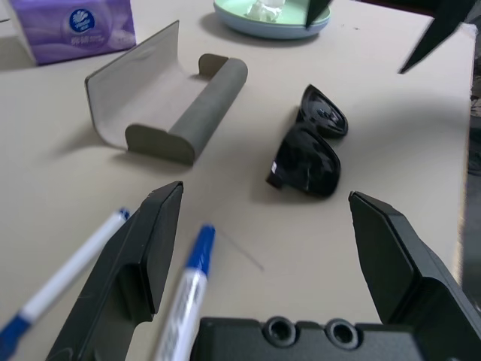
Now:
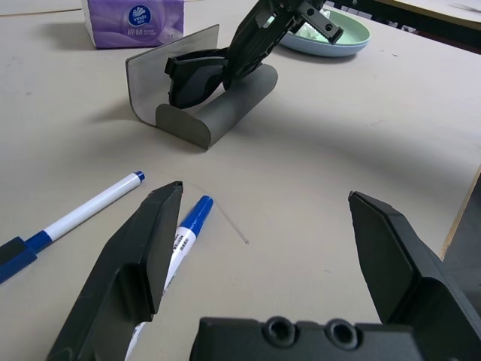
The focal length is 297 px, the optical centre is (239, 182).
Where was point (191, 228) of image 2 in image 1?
[199, 267]
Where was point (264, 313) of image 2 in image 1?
hidden
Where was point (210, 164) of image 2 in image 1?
[199, 182]
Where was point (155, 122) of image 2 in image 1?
[127, 145]
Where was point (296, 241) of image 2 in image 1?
[311, 255]
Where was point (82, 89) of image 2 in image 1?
[31, 117]
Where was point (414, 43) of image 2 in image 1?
[370, 14]
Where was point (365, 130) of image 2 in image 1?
[348, 115]
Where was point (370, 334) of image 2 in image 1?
on the gripper
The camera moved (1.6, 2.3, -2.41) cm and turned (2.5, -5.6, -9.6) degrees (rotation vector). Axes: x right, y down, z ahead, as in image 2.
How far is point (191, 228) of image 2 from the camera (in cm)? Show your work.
Same point in image 1: (199, 267)
Lens distortion: small
Without the rotation = (199, 267) rotated by (-2.5, 5.6, 9.6) degrees = (213, 275)
Parallax in y = 275 - 228 = 47 px
Pixels from centre = 275 - 182 = 93 px
Depth = (focal length * move down - pixels from centre * move ahead) / parallax = (297 * 2.3 - 93 * (-2.41)) / 47 = (683.1 - (-224.13)) / 47 = 907.23 / 47 = 19.3 cm
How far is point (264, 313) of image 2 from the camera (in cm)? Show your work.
Same point in image 1: hidden, so can't triangulate
Depth by eye: about 17.4 cm
